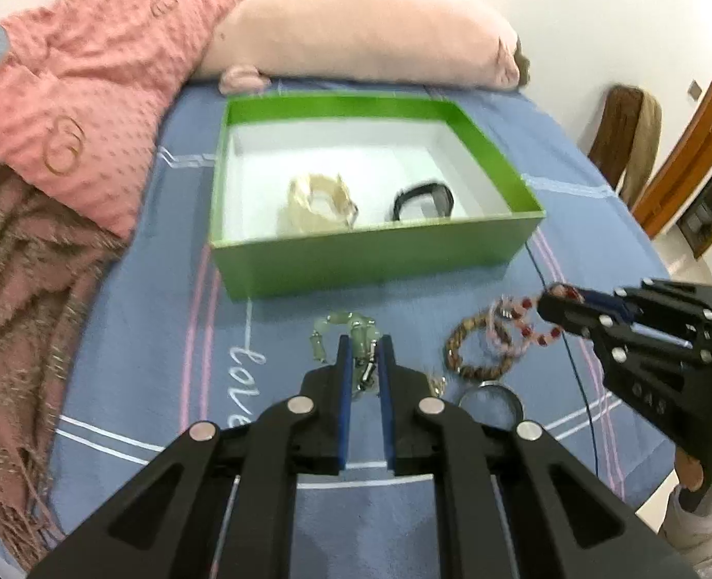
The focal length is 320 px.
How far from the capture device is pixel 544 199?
1.235 feet

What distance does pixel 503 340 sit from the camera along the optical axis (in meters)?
0.255

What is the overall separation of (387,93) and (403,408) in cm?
53.7

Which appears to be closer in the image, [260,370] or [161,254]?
[260,370]

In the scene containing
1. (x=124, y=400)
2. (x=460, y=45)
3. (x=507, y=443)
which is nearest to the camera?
(x=507, y=443)

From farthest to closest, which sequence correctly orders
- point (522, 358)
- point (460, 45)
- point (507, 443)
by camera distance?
point (460, 45) → point (522, 358) → point (507, 443)

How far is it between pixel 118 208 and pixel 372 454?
0.299 metres

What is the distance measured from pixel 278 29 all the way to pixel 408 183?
0.352 metres

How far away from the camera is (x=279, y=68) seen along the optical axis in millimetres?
420

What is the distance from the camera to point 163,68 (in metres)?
0.305

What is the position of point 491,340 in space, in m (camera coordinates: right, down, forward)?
(0.116, 0.045, 0.254)

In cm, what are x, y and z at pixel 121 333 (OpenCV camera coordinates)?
(-19.2, 4.1, 20.7)

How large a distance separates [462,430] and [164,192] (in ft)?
1.141

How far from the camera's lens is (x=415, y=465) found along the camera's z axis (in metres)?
0.066

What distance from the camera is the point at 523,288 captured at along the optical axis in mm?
288

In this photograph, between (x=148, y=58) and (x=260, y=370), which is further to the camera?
(x=148, y=58)

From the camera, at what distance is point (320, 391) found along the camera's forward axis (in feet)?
0.288

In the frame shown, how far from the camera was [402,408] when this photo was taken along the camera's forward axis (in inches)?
3.16

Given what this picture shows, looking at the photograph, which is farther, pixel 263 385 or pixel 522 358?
pixel 522 358

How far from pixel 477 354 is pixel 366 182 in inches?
8.37

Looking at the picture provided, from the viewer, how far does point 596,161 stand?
0.940m

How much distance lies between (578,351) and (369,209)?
260mm

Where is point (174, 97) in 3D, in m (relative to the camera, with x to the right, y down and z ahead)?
(-0.304, -0.308, 0.389)
